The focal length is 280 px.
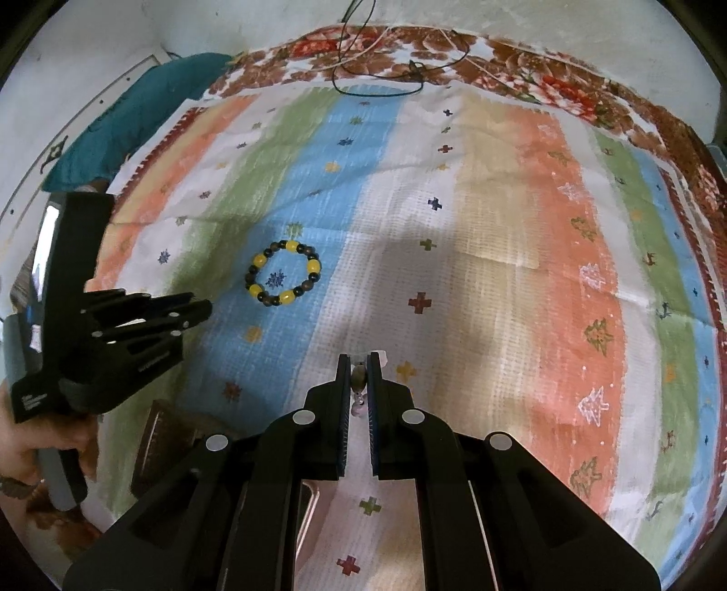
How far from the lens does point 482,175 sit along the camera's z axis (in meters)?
0.296

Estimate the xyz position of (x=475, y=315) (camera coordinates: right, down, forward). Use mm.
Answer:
(95, 16, 223)

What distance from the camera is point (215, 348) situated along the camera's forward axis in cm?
24.1

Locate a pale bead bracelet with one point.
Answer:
(358,378)

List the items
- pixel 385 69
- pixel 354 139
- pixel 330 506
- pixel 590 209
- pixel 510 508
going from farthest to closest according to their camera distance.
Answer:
pixel 385 69
pixel 354 139
pixel 590 209
pixel 330 506
pixel 510 508

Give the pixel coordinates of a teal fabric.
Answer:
(136,105)

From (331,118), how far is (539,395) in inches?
18.52

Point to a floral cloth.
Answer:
(559, 82)

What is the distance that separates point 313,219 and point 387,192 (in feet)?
0.281

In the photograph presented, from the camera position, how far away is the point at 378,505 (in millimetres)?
167

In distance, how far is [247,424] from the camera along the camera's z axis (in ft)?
0.680

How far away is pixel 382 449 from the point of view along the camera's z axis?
0.071m

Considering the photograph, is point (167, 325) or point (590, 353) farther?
point (590, 353)

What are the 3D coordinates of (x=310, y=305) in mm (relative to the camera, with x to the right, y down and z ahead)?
(-47, 7, 248)

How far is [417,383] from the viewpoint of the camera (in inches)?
8.11

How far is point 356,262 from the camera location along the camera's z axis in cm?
26.1

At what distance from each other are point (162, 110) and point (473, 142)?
2.594 ft

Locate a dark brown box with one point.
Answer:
(156, 448)

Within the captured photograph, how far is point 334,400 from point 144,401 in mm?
263

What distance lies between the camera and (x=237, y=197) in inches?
13.08

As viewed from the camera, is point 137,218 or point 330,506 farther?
point 137,218
